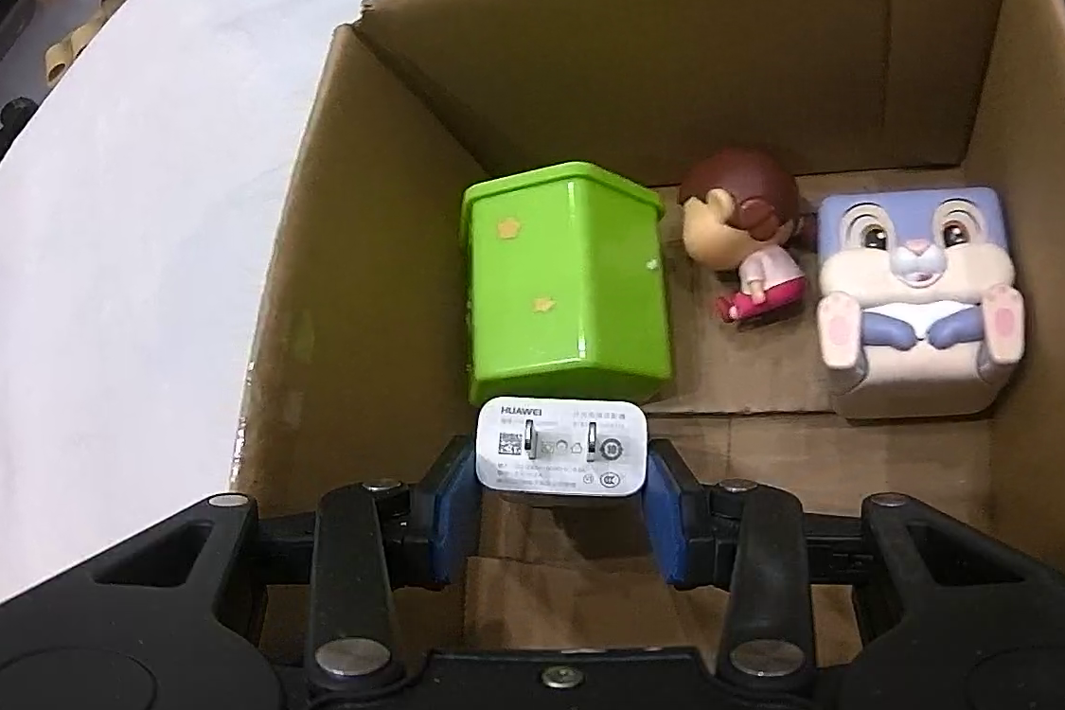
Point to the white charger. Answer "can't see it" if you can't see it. <561, 451>
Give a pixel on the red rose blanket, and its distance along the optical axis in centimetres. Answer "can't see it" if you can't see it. can't see it
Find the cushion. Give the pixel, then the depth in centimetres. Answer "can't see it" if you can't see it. can't see it
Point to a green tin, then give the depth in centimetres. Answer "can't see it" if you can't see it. <566, 285>, 15.7 centimetres
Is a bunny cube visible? yes
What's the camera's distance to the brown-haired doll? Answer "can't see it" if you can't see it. Looks like 16.5 centimetres.
